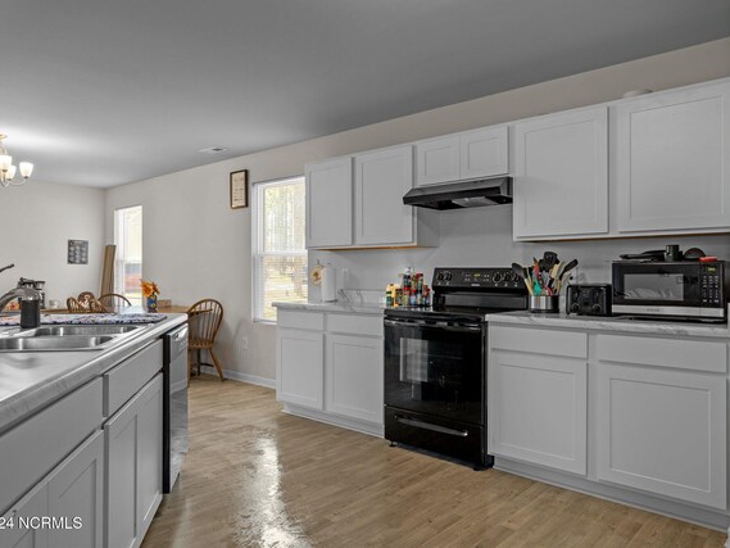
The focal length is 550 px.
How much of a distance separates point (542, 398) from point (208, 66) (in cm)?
280

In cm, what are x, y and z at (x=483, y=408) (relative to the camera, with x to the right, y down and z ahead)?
(70, 80, 323)

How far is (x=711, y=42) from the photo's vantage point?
9.85ft

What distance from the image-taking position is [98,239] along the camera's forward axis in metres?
8.15

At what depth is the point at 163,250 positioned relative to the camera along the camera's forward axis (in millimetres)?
7150

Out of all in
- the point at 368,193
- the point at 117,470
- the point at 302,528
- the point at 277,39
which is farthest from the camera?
the point at 368,193

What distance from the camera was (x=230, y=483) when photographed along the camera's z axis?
3.07m

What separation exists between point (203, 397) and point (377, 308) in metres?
2.25

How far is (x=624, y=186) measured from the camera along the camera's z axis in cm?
295

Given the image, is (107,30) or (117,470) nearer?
(117,470)

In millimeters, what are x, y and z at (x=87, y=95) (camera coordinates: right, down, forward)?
(-1995, -1285, 3985)

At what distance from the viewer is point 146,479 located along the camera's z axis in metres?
2.35

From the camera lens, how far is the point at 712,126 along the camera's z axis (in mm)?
2659

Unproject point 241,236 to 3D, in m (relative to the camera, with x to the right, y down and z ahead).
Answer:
(-1.35, -0.41, 6.04)

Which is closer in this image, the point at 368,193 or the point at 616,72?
the point at 616,72

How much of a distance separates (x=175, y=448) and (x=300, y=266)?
2.89m

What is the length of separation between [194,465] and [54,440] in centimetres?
215

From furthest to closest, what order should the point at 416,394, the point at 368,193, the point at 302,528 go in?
the point at 368,193
the point at 416,394
the point at 302,528

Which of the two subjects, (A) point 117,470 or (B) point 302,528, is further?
(B) point 302,528

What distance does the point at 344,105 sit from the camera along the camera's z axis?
4.20m

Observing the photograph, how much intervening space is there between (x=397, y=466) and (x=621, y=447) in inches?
51.0

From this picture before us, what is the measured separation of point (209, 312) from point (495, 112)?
13.0ft

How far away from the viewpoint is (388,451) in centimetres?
363
